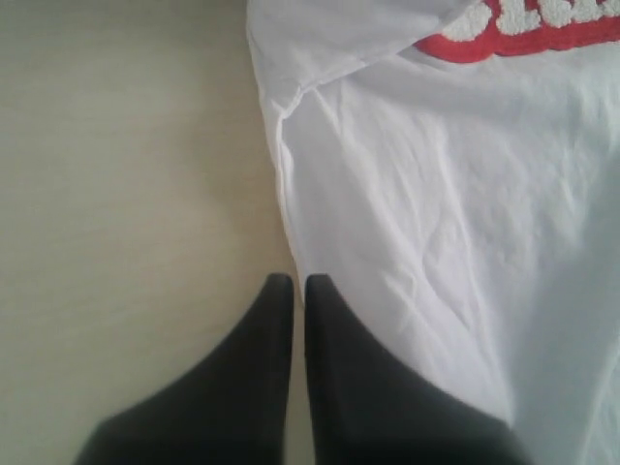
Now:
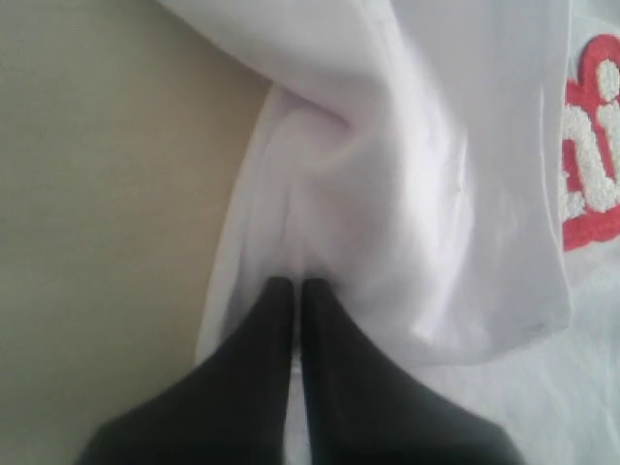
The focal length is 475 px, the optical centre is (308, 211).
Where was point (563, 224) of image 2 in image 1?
[519, 35]
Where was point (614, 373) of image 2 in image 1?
[570, 152]
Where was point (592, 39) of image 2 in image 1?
out of view
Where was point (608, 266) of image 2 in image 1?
[564, 70]
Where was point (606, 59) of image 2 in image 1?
out of view
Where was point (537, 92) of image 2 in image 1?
out of view
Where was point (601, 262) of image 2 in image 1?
[556, 65]
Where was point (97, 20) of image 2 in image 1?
out of view
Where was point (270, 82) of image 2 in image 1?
out of view
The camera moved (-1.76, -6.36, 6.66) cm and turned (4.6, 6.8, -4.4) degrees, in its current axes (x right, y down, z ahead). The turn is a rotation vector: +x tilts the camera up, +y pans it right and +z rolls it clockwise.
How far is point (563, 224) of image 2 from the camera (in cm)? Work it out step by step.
Same point in image 1: (519, 35)
Lens distortion: small
With the camera's turn undone = (519, 35) rotated by (-4.6, -6.8, 4.4) degrees = (461, 97)
Shift in y = 97 - 224 = -127 px
Pixels from centre = 97 - 211 = -114 px
Depth = (focal length × move down - pixels from centre × move ahead) / shift = (475 × (-6.36) - (-114) × 6.66) / (-127) = (-3021 - (-759.24)) / (-127) = -2261.76 / (-127) = 17.8 cm
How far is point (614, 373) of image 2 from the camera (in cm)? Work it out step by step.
Same point in image 1: (570, 152)
Lens distortion: small
With the camera's turn undone = (570, 152) rotated by (-4.6, -6.8, 4.4) degrees = (502, 210)
Shift in y = 210 - 373 = -163 px
Pixels from centre = 210 - 211 = -1 px
Depth = (focal length × move down - pixels from centre × move ahead) / shift = (475 × (-6.36) - (-1) × 6.66) / (-163) = (-3021 - (-6.66)) / (-163) = -3014.34 / (-163) = 18.5 cm
